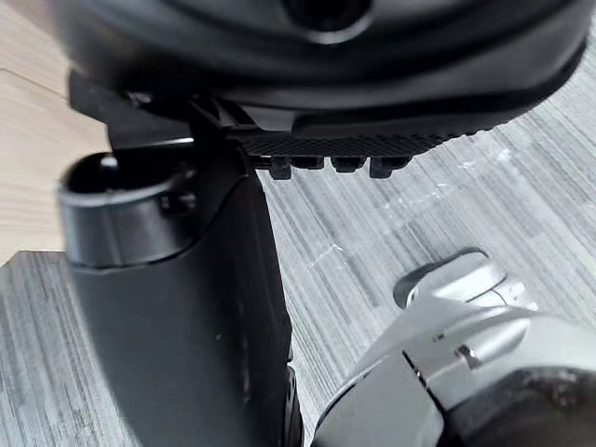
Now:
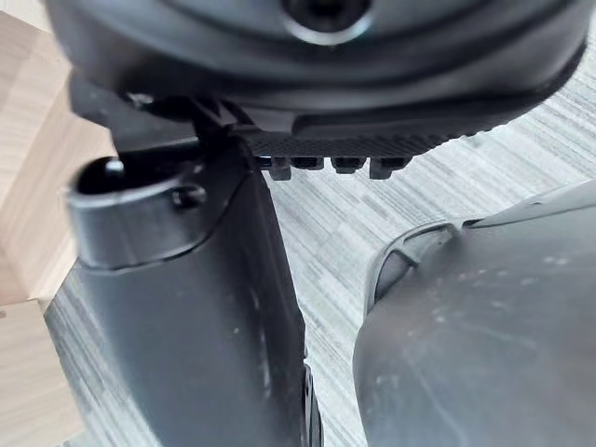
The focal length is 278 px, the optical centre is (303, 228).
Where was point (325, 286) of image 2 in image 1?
hidden
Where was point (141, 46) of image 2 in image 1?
on the gripper
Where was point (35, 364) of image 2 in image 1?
out of view
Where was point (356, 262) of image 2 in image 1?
hidden
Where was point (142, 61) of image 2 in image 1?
on the gripper
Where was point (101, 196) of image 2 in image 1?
on the gripper
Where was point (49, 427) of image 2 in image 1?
out of view
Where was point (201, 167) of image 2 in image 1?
on the gripper
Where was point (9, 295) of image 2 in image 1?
out of view
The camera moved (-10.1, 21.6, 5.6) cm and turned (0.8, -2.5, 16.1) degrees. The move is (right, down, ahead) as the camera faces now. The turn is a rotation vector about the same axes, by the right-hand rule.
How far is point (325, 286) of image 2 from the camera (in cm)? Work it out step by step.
Same point in image 1: hidden, so can't triangulate
Depth by eye ≈ 53.0 cm
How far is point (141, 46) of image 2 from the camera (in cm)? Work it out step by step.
Same point in image 1: it moves with the camera, so can't triangulate
Depth by eye ≈ 4.2 cm
